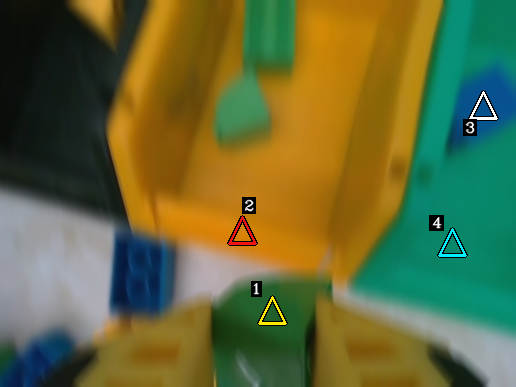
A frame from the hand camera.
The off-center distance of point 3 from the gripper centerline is 122 millimetres to the right.
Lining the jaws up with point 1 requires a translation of 3 millimetres to the right and 15 millimetres up.
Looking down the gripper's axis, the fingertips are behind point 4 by 93 millimetres.
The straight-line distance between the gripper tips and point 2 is 69 millimetres.
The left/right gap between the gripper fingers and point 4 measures 119 millimetres to the right.
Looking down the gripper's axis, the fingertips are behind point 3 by 106 millimetres.
